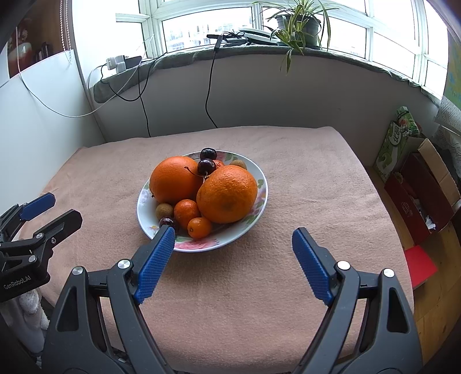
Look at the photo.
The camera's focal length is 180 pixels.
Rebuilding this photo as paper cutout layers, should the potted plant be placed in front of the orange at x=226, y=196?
no
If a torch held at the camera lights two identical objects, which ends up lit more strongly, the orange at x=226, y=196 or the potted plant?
the orange
